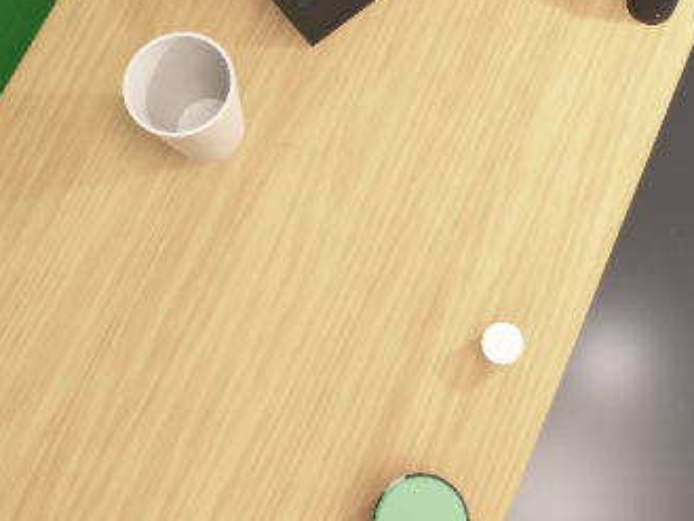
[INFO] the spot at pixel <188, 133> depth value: 81.8 cm
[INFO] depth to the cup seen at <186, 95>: 92.3 cm
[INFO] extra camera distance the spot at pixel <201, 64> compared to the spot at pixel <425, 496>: 11.6 cm
